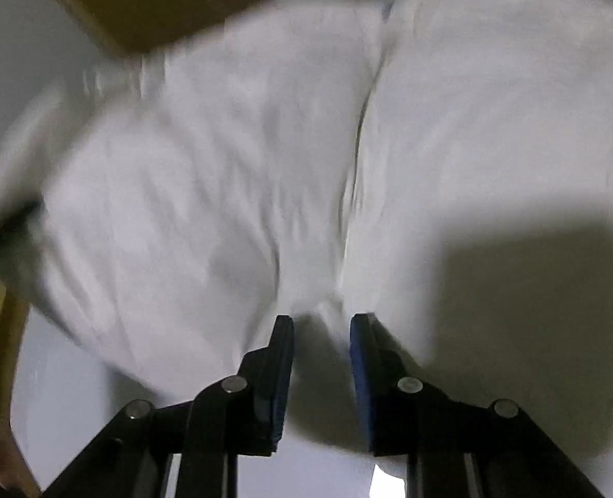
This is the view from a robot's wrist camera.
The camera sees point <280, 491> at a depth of 9 cm.
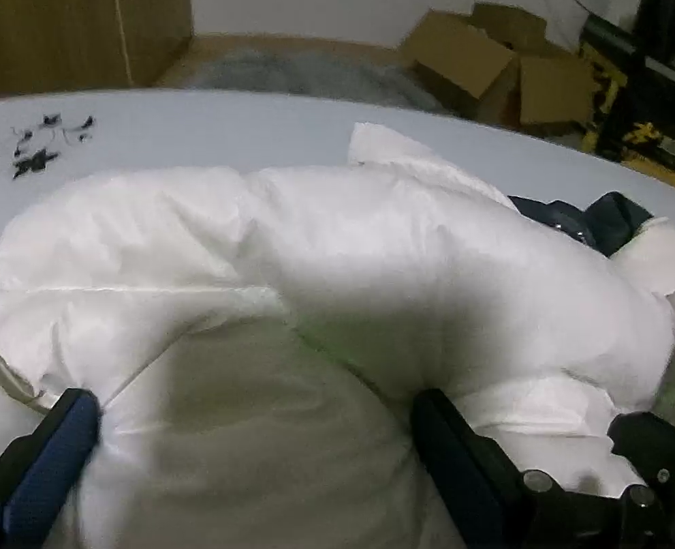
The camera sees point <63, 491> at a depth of 7 cm.
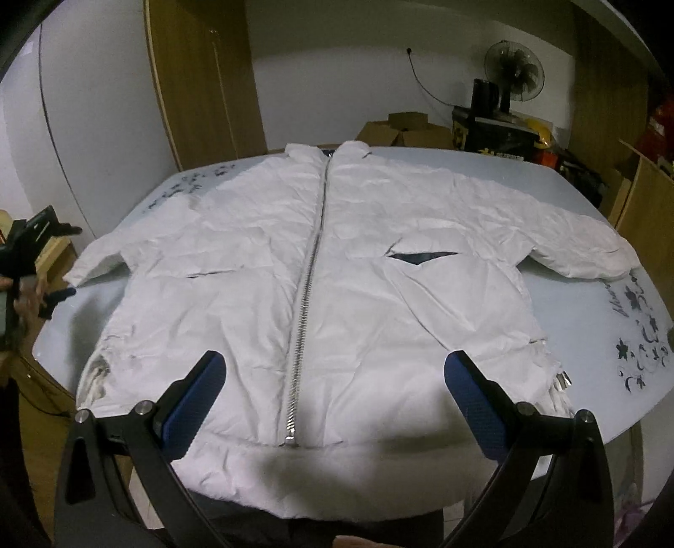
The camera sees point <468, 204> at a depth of 38 cm.
